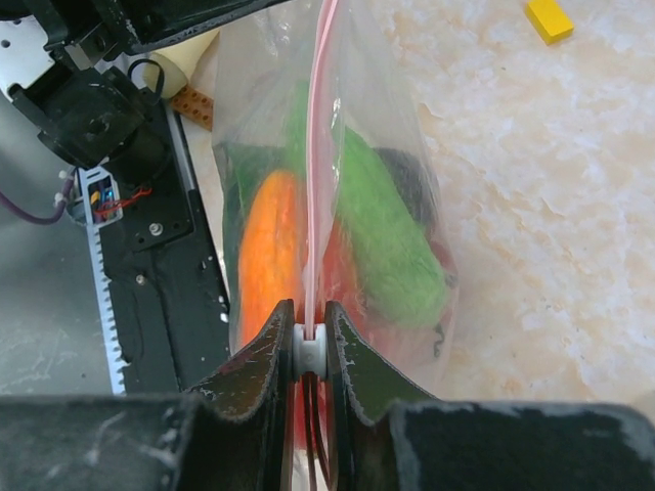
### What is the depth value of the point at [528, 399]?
354 millimetres

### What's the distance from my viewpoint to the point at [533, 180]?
407 millimetres

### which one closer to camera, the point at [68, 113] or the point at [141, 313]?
The point at [68, 113]

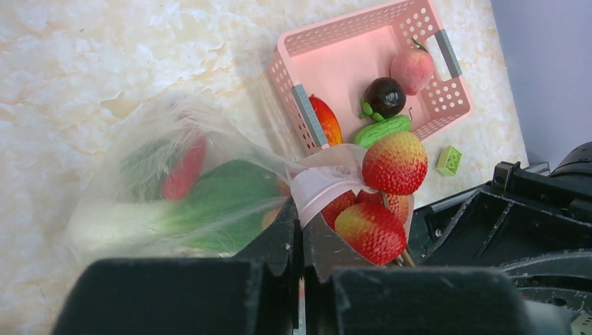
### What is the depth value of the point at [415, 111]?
553 millimetres

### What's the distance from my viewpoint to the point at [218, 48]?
417 millimetres

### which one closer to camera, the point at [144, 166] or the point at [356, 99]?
The point at [144, 166]

